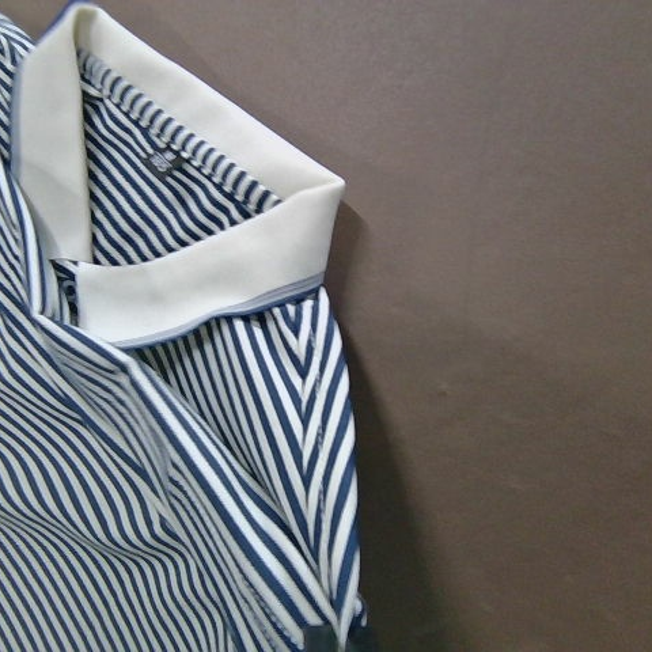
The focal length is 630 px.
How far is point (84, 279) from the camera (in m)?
0.239
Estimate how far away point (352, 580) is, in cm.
16.8
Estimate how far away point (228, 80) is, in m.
0.264
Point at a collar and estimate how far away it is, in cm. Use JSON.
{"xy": [265, 261], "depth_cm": 21.4}
